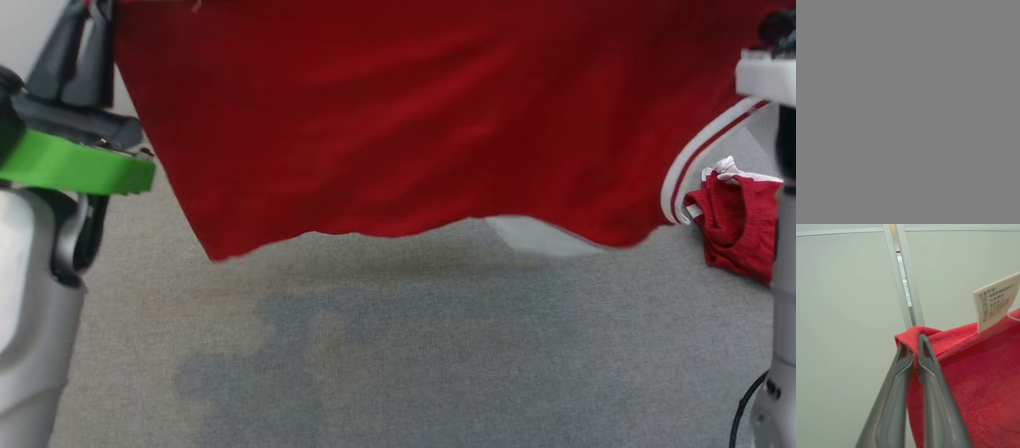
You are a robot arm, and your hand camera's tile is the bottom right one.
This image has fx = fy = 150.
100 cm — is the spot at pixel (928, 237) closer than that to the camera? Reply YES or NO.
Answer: YES.
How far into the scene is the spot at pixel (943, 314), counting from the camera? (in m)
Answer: 0.677 m.
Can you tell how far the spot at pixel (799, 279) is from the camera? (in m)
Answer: 0.551 m.
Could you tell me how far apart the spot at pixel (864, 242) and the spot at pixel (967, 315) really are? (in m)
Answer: 0.554 m.
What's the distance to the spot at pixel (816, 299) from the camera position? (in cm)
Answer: 56.4 cm.
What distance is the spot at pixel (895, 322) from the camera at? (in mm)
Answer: 632 mm.
